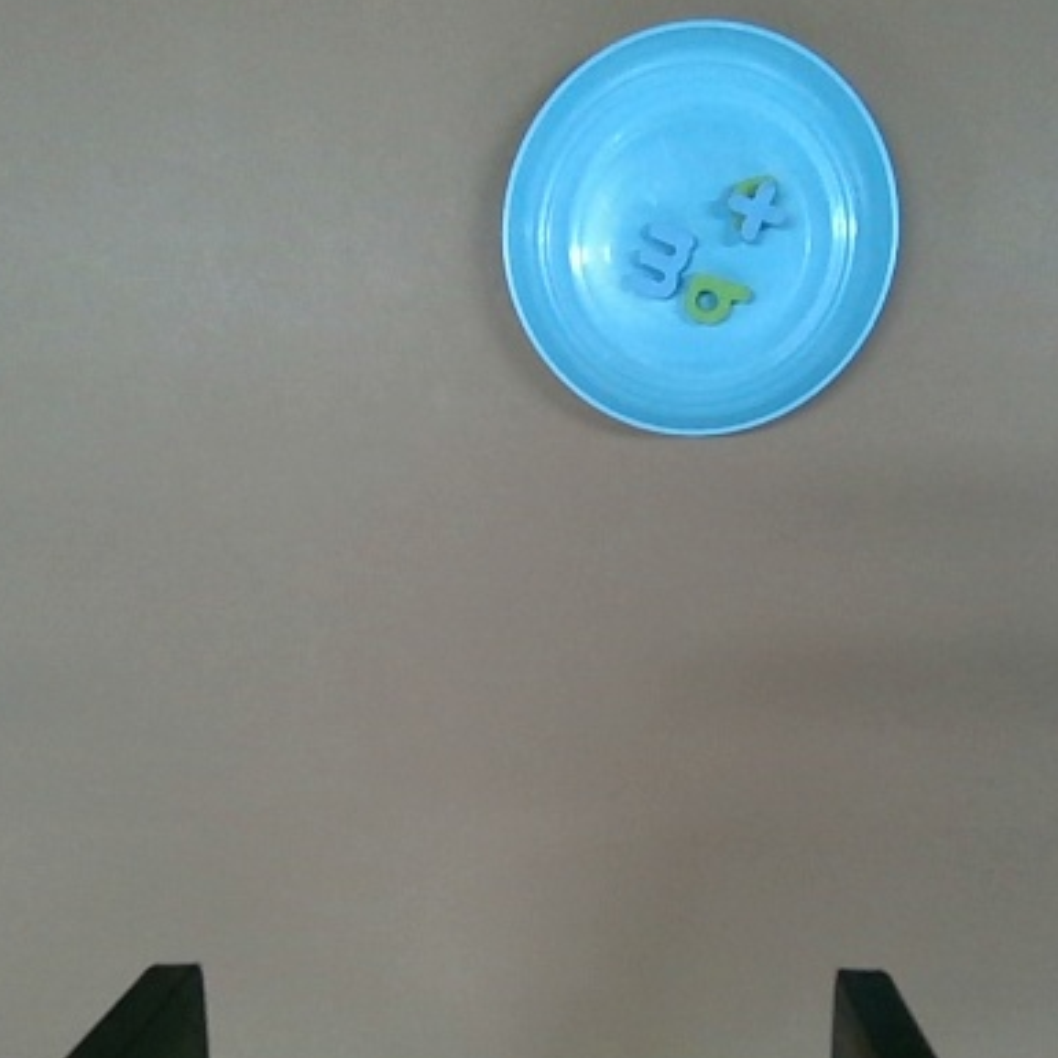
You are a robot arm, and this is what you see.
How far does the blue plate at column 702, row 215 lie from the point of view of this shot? 21.8 in.
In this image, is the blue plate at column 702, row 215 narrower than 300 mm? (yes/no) Yes.
